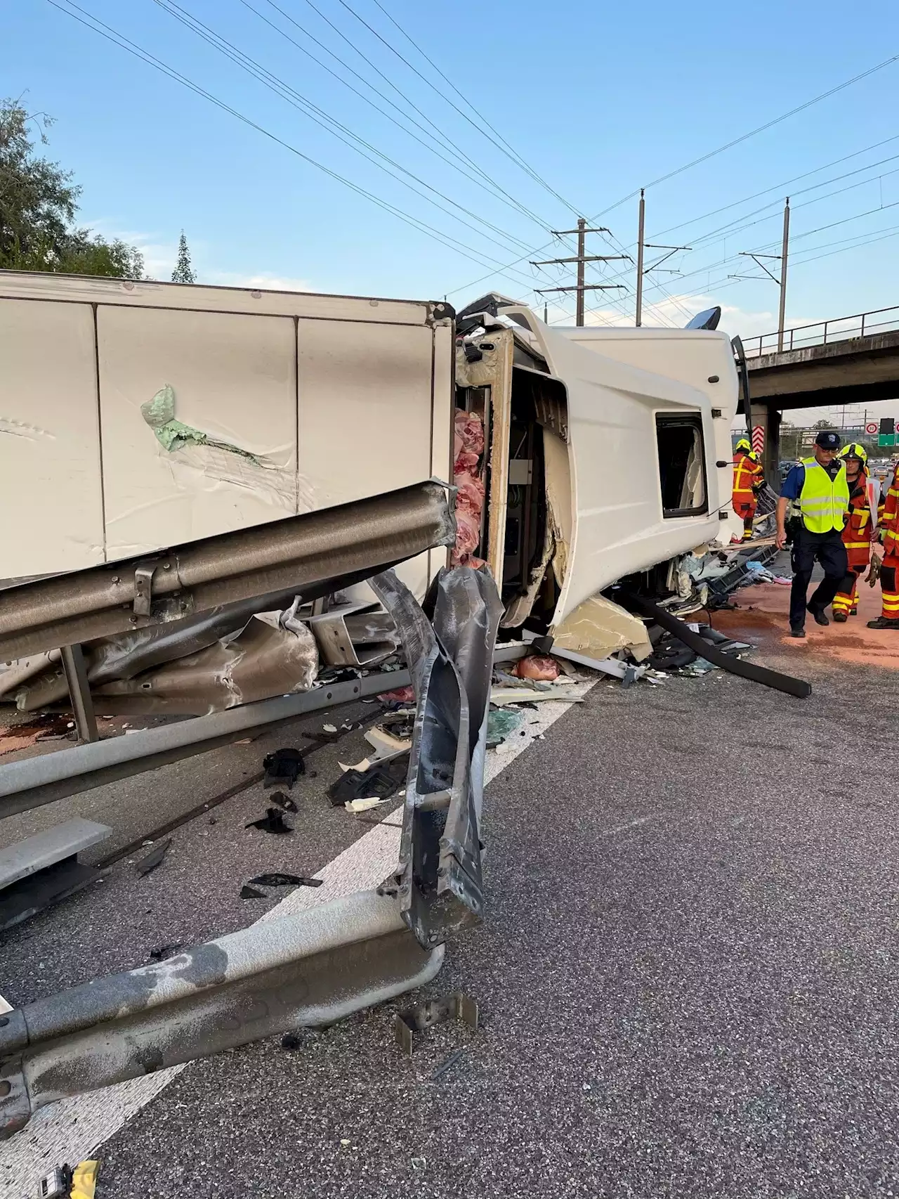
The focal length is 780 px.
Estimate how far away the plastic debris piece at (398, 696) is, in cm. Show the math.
Endpoints: (378, 700), (414, 692)
Actual span ≈ 23.4 cm
Span in pixels = sqrt((414 - 378)^2 + (700 - 692)^2) = 37 px
Depth = focal length * actual span / span in pixels = 780 * 23.4 / 37 = 493.3 cm
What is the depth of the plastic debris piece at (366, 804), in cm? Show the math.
Endpoints: (344, 808), (382, 800)
Actual span ≈ 17.7 cm
Span in pixels = sqrt((382 - 344)^2 + (808 - 800)^2) = 39 px
Depth = focal length * actual span / span in pixels = 780 * 17.7 / 39 = 354.0 cm
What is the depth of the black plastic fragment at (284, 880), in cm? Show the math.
Endpoints: (246, 882), (323, 882)
Actual span ≈ 28.2 cm
Span in pixels = 323 - 246 = 77 px
Depth = focal length * actual span / span in pixels = 780 * 28.2 / 77 = 285.7 cm
